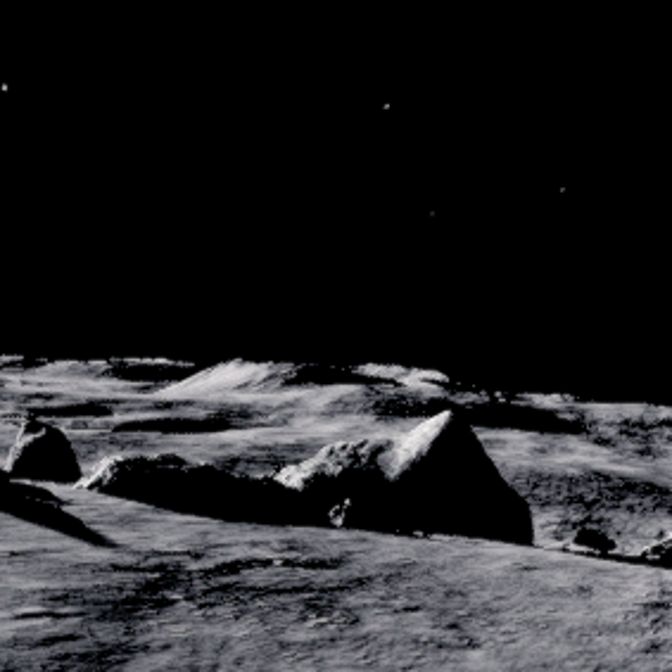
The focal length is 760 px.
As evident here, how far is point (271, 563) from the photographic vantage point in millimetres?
22269

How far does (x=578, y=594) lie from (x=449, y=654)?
8.02 metres

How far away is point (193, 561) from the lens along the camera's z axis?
21.5 m

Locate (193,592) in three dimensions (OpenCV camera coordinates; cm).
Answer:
(-370, 676, 1862)

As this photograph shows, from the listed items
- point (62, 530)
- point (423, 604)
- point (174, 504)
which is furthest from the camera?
point (174, 504)

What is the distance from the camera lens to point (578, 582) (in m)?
24.1

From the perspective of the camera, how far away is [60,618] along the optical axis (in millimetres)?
15750

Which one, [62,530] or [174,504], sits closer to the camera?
[62,530]

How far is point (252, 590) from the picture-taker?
63.6 feet

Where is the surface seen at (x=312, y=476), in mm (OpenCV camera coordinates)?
(-1342, 7773, 39291)

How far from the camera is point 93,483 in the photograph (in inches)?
1290

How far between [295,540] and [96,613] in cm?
1054

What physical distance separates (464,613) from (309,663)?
19.8 feet

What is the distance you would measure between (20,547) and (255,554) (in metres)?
7.02

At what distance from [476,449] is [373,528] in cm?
896

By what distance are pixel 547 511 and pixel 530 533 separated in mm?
39484

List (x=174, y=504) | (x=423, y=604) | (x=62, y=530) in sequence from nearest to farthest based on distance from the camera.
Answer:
(x=423, y=604) → (x=62, y=530) → (x=174, y=504)

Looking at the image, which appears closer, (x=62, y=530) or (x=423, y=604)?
(x=423, y=604)

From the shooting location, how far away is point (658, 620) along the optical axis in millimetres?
20549

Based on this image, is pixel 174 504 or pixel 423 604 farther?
pixel 174 504

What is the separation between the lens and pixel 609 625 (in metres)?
19.6

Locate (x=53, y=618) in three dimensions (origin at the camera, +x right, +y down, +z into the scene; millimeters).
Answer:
(-6269, 6356, 15712)

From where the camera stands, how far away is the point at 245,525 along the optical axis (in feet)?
90.0
